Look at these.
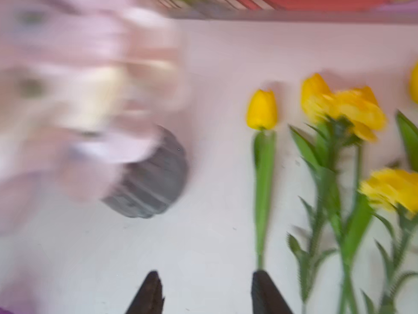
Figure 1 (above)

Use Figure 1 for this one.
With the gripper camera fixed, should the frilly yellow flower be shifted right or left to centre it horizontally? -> left
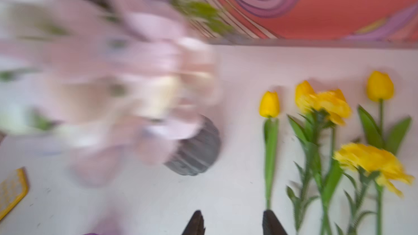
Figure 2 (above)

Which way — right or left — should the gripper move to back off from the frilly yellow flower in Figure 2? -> left
